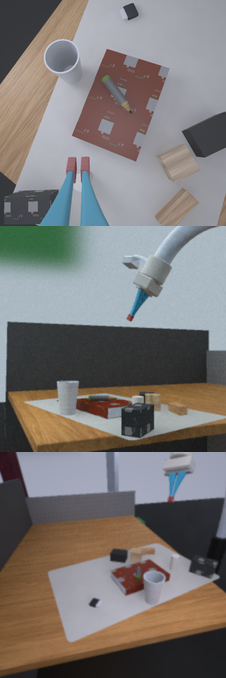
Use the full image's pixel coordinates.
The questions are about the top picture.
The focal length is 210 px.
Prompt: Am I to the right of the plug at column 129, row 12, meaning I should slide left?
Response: no

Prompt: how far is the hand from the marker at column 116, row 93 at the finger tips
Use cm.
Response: approx 26.2 cm

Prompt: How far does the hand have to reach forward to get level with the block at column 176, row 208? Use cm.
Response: Roughly 16.0 cm.

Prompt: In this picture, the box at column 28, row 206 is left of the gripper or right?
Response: Should be left.

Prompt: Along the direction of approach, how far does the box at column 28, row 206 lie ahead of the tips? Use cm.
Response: About 16.1 cm along the axis.

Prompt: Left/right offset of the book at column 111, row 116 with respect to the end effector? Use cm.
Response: Close to 5.3 cm to the right.

